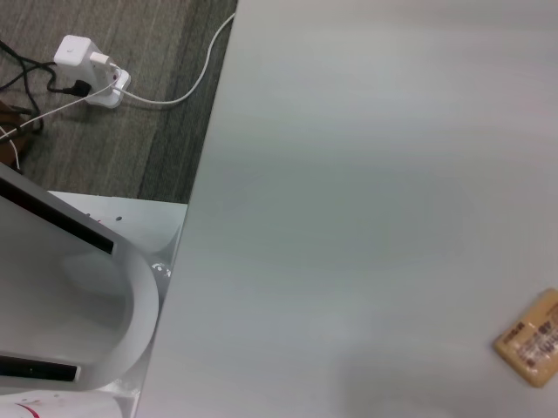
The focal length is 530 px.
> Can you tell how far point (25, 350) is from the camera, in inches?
21.2 in
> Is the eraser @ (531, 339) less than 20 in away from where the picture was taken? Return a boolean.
True
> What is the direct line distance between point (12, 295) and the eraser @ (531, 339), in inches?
17.9 in
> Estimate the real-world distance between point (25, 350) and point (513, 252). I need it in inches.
19.4 in
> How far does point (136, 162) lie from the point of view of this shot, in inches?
47.6 in
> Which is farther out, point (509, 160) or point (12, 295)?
Point (12, 295)
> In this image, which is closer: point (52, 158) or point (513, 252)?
Point (513, 252)
